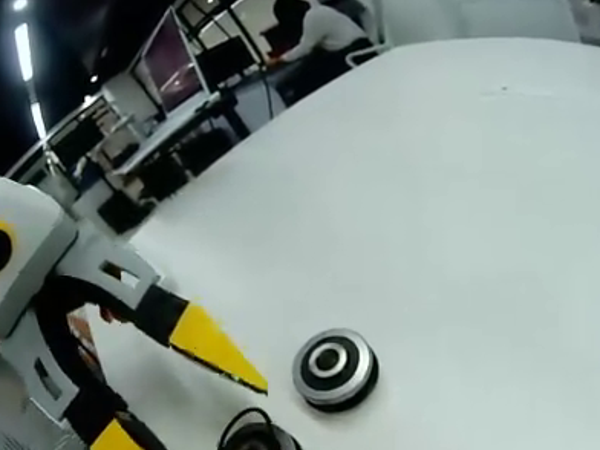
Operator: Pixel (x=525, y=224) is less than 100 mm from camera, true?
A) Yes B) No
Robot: B)
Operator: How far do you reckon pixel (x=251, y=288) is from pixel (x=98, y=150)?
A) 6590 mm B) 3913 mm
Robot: B)
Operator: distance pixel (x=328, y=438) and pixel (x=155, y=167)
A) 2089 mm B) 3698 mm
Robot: B)
